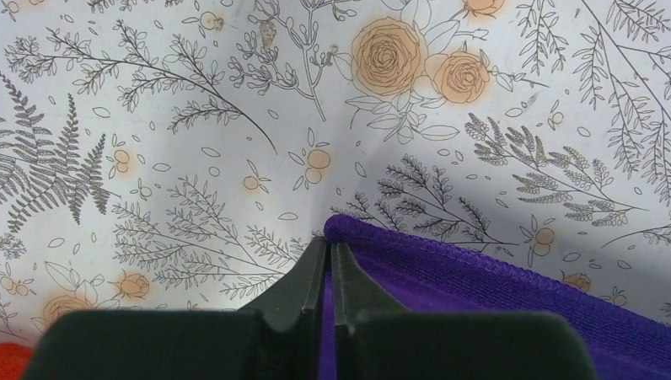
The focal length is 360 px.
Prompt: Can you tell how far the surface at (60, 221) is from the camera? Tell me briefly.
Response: Close to 8.8 inches.

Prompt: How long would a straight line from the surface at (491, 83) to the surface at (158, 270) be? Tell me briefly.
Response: Roughly 8.9 inches in a straight line.

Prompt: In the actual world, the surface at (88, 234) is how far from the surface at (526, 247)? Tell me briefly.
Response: Roughly 10.5 inches in a straight line.

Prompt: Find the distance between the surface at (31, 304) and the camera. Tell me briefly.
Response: About 9.4 inches.

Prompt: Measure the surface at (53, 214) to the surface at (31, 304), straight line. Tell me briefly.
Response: Straight line: 2.7 inches.

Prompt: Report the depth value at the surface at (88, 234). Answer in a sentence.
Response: I'd estimate 8.8 inches.

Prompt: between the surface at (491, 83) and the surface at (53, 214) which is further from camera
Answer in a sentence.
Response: The surface at (53, 214) lies farther out.

